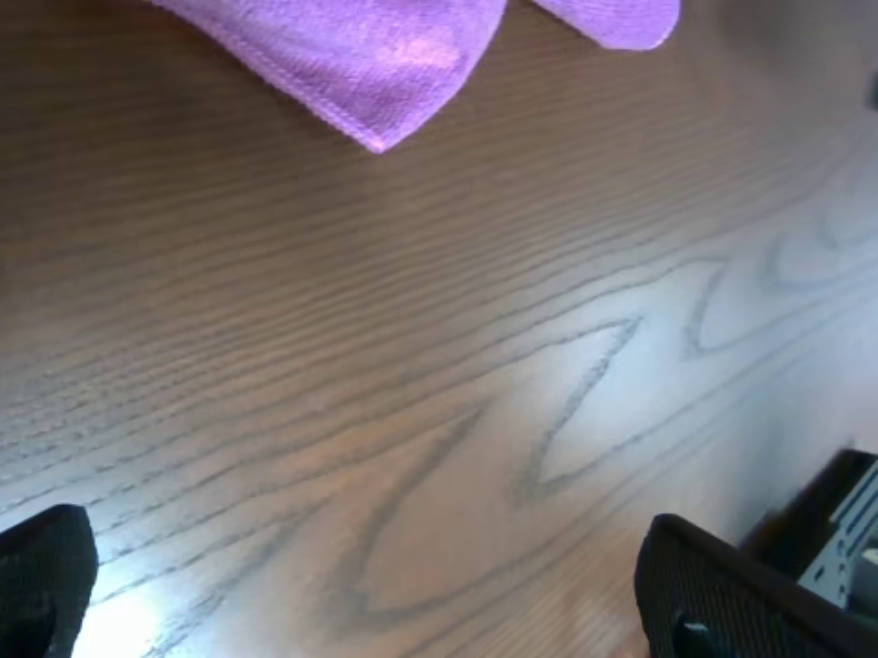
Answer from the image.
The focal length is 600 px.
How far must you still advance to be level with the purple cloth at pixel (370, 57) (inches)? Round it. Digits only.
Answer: 5
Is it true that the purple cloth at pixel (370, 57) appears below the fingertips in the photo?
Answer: nope
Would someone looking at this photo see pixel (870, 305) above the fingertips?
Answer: yep
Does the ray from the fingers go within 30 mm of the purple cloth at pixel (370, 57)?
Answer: nope
